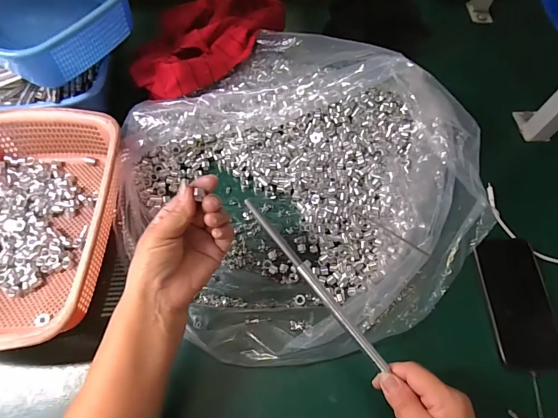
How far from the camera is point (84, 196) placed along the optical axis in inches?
19.25

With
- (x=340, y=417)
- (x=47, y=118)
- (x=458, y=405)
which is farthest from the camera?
(x=47, y=118)

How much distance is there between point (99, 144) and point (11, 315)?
0.233m

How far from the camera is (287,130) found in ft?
1.719

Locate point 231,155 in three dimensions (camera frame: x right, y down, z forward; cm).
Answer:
(-6.9, -7.8, 52.1)

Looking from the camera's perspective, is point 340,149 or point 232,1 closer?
point 340,149

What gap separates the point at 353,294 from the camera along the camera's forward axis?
16.75 inches

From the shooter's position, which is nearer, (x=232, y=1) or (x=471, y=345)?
(x=471, y=345)

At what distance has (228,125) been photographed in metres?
0.519

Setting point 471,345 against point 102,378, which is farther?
point 471,345

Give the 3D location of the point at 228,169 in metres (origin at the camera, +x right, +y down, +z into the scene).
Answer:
(-0.072, -0.058, 0.518)

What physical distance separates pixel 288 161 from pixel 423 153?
0.620 ft

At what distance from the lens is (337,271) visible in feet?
1.438

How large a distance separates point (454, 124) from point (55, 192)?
21.12 inches

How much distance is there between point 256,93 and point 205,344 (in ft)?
1.171

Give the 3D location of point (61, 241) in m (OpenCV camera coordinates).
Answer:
(-0.272, 0.041, 0.450)

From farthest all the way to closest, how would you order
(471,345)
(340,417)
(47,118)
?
(47,118), (471,345), (340,417)

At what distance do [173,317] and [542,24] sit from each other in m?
0.804

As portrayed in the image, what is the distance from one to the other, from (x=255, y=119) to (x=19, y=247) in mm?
347

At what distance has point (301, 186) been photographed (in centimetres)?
49.4

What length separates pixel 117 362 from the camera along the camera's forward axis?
0.305 m

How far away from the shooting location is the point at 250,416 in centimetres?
38.3

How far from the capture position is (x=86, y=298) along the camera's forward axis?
1.344 feet
